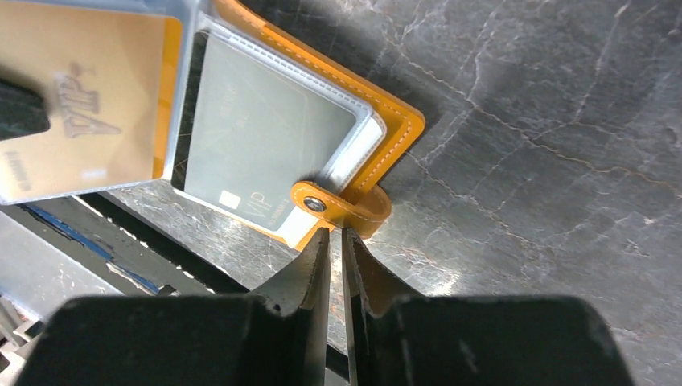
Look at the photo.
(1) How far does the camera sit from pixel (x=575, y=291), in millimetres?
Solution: 136 mm
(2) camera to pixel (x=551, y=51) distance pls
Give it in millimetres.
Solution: 94 mm
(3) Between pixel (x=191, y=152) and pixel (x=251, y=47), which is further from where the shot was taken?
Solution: pixel (x=191, y=152)
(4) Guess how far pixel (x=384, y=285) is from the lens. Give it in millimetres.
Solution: 84 mm
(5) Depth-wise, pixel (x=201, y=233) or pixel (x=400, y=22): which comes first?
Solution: pixel (x=400, y=22)
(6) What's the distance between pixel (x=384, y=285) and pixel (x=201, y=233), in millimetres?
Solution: 171 mm
